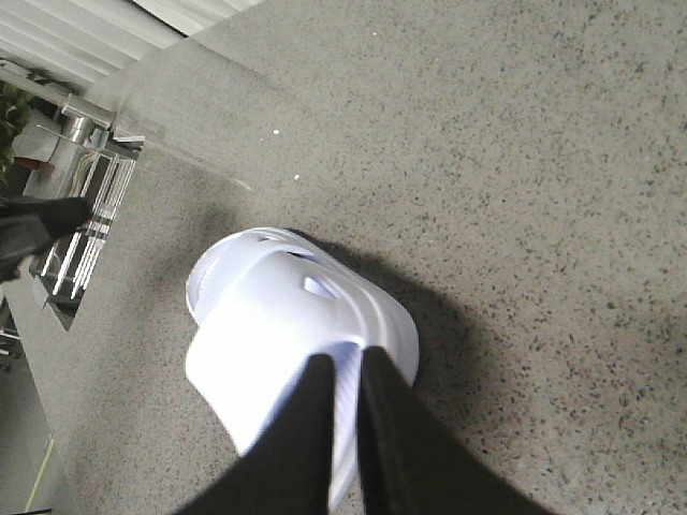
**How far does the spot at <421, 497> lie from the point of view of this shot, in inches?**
It's about 2.7 inches away.

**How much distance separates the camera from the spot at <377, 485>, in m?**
Roughly 0.083 metres.

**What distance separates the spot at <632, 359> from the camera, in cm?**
21.2 centimetres or so.

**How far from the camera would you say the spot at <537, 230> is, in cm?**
Roughly 26.5 centimetres from the viewpoint.

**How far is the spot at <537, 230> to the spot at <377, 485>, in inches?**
About 8.2 inches.

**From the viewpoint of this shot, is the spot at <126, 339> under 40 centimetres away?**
no

